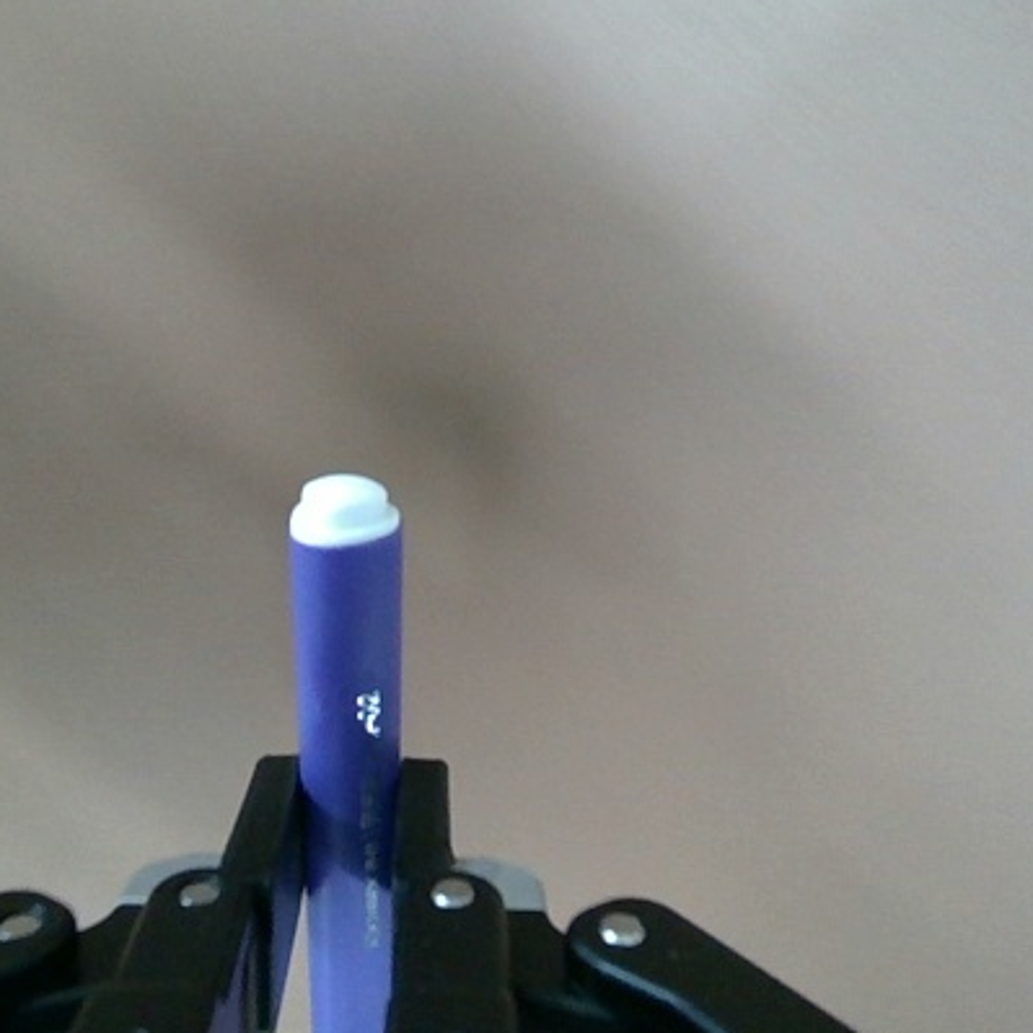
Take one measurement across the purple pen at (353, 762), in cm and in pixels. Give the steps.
Physical size ≈ 1.4 cm
Endpoints: (301, 762), (399, 762)
Size in pixels = 399 − 301 = 98 px
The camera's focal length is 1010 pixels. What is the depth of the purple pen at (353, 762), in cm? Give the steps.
Distance = focal length × physical size ÷ size in pixels = 1010 × 1.4 ÷ 98 = 14.4 cm
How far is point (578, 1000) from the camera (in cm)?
10.7
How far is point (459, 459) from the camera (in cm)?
28.2
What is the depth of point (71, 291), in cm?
28.0
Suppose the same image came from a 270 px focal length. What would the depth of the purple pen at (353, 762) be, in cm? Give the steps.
Distance = focal length × physical size ÷ size in pixels = 270 × 1.4 ÷ 98 = 3.9 cm
